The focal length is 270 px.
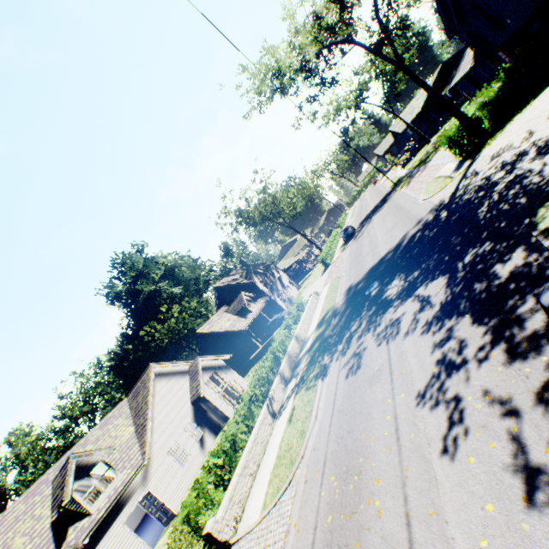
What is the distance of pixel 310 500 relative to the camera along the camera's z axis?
7.38 m

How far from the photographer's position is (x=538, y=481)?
3824 mm

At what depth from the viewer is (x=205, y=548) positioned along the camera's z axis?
10.4 metres

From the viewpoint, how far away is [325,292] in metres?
26.1

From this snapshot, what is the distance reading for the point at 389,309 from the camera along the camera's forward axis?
1183cm

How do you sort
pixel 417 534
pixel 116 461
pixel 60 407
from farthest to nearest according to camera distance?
pixel 60 407
pixel 116 461
pixel 417 534

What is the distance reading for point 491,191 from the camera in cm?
1154

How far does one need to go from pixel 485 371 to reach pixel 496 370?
0.21m

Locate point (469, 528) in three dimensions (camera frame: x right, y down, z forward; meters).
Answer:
(2.90, 3.78, 4.08)

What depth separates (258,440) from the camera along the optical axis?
12.3 m

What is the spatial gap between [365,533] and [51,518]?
63.0ft

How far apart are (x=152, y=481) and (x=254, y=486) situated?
11.0 m

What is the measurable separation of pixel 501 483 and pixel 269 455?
8981 mm

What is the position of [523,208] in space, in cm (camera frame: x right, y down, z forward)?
(794, -209, 874)

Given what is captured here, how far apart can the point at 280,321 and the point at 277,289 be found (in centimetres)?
1245

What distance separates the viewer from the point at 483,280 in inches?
312

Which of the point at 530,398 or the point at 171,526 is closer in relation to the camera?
the point at 530,398

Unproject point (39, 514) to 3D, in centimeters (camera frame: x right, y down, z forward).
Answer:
(-1335, 1364, 1562)

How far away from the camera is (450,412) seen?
227 inches

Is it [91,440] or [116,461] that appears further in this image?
[91,440]

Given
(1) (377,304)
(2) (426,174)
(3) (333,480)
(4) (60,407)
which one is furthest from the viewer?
(4) (60,407)

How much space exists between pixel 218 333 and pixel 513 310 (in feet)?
104
